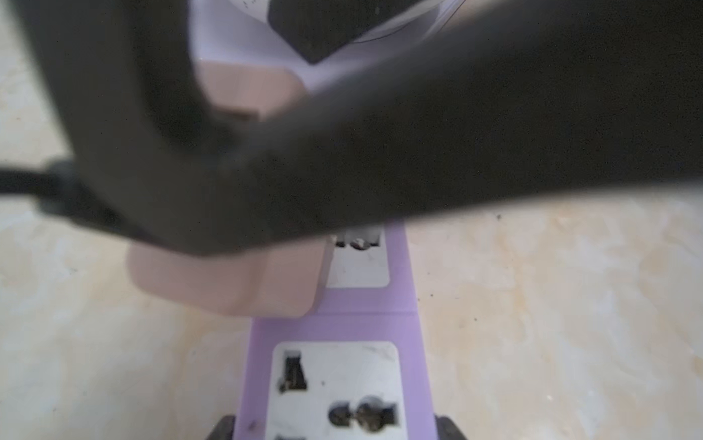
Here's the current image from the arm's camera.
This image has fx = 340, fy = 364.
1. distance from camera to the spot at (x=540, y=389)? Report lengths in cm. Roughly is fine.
12 cm
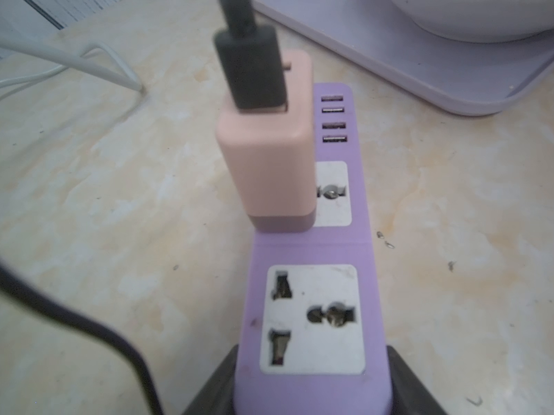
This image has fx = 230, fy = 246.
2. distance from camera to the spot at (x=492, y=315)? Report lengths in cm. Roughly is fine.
9 cm
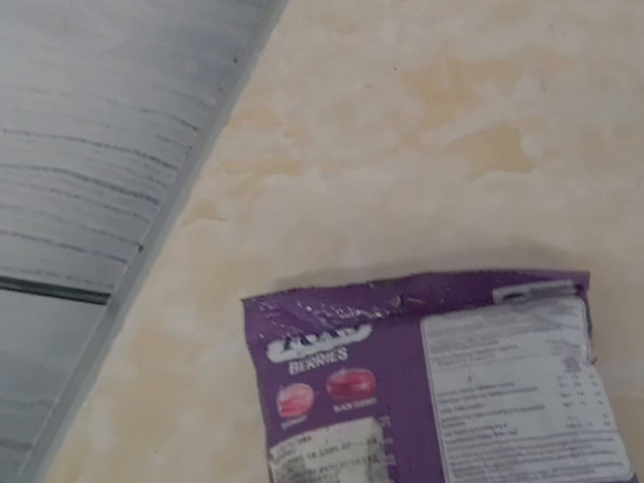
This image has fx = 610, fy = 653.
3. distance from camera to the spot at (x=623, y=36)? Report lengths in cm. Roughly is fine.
27 cm
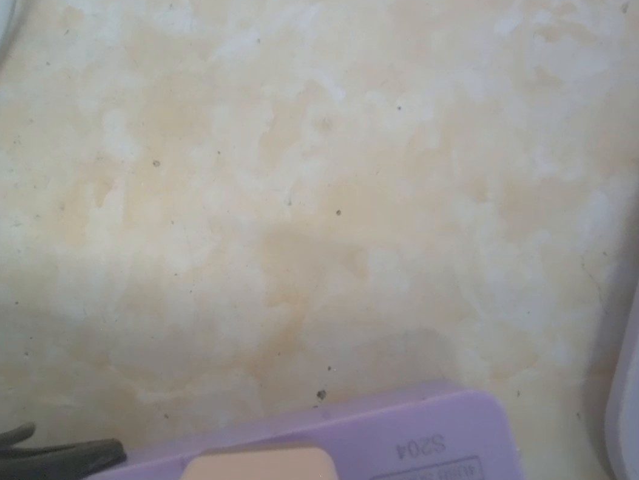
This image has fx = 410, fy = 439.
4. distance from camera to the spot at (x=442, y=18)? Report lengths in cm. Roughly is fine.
19 cm
